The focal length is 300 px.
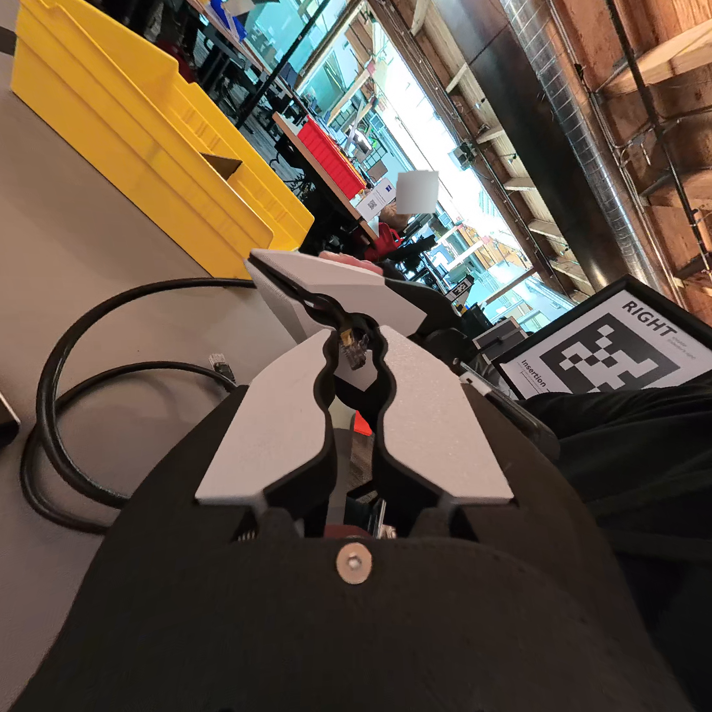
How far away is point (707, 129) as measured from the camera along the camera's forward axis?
8.894 feet

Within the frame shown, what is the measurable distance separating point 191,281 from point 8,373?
0.116 m

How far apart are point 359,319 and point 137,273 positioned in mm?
255

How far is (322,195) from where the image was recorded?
1.641 m

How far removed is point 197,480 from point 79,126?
1.405 feet

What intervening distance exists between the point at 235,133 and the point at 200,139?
0.184 ft

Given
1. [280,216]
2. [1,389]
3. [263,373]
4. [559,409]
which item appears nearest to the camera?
[263,373]

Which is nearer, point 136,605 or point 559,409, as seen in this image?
point 136,605

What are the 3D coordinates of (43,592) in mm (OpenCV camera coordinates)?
(-143, 108, 136)

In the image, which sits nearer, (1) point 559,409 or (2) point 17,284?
(2) point 17,284

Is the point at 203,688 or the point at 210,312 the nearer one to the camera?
the point at 203,688

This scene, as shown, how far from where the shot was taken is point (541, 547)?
0.178 feet

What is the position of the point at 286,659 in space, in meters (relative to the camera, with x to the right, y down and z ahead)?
(-0.009, 0.040, 0.040)

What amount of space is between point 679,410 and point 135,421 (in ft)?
1.500

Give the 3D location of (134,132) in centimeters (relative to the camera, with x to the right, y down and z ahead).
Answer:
(-21.9, -22.1, 29.5)

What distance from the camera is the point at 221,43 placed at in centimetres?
243.8

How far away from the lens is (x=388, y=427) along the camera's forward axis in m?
0.078

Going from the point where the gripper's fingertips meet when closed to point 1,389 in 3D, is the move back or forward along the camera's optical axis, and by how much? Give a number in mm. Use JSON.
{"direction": "forward", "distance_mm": 23}

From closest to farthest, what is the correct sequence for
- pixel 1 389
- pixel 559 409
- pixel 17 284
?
pixel 1 389 < pixel 17 284 < pixel 559 409

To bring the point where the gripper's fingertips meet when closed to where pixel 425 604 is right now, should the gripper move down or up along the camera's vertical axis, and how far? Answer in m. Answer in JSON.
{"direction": "down", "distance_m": 0.048}

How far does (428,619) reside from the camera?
43 mm

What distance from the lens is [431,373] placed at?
9.8 centimetres

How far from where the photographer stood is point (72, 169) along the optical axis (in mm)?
299

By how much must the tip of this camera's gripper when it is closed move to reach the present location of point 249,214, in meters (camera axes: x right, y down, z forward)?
(-0.114, -0.140, 0.178)

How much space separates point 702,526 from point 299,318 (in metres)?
0.296

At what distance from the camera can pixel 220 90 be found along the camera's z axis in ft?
11.520

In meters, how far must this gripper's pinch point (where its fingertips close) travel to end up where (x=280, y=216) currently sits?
0.446
